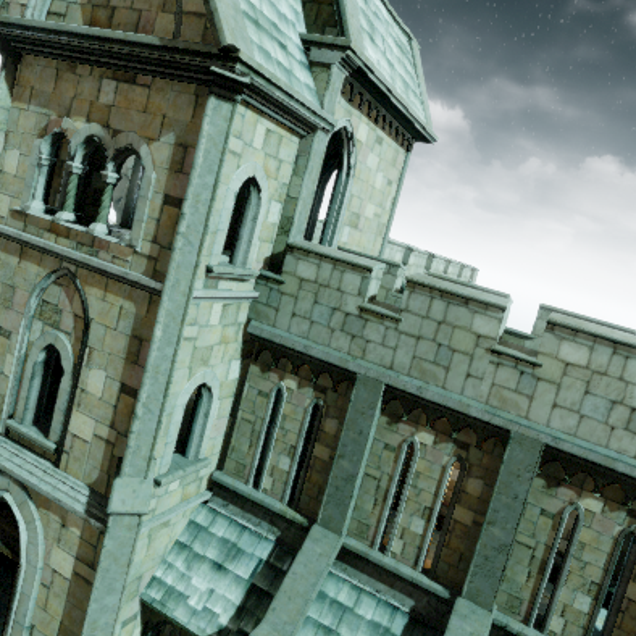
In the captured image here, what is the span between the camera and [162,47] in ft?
30.3

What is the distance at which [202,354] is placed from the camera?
1096 cm

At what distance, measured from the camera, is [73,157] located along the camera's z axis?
10.9m

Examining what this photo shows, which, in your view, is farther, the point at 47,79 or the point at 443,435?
the point at 47,79

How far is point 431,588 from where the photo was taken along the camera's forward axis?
1001 cm

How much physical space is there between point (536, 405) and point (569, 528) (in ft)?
16.3

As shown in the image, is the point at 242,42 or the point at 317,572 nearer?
the point at 242,42

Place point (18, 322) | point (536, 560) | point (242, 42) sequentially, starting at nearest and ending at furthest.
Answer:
point (242, 42) → point (536, 560) → point (18, 322)

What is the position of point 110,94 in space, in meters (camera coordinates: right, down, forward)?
(-3.91, -4.34, 10.44)

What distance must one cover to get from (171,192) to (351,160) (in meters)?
5.61

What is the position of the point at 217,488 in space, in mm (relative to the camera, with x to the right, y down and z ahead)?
(-2230, 3930, 12584)

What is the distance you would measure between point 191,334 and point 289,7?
732cm

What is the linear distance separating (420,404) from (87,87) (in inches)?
357

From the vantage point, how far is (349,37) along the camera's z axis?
10.9m

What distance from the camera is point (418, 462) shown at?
10.3 meters

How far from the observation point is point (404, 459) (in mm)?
10475

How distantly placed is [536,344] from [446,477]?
14.1 ft

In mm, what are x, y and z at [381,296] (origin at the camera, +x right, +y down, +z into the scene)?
(1816, -609, 13948)

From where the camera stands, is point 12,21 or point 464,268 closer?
point 12,21

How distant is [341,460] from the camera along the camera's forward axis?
1079 cm

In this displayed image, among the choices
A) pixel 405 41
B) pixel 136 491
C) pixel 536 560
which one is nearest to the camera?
pixel 536 560

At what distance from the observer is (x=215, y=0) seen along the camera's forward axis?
27.2 ft

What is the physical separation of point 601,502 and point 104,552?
900cm
